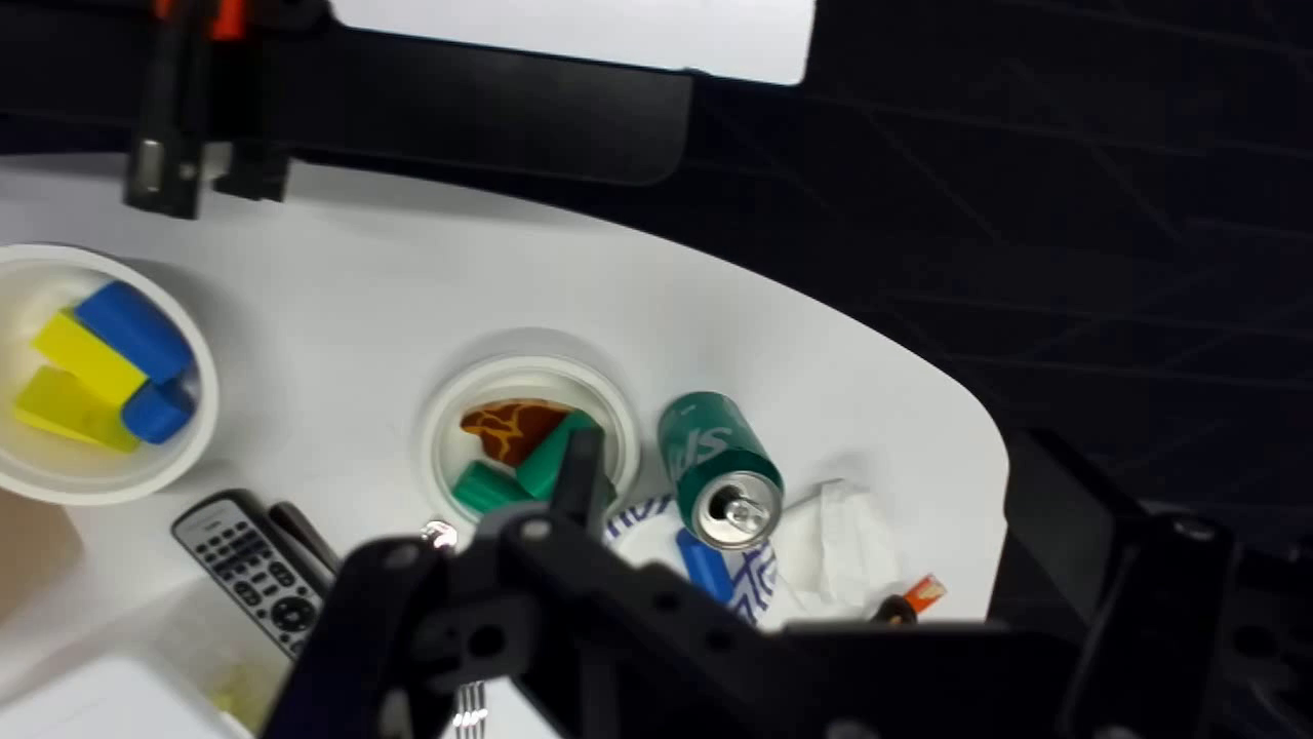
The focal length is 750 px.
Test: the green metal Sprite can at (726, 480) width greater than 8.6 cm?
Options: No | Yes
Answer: No
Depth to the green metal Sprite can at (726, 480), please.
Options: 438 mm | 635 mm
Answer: 438 mm
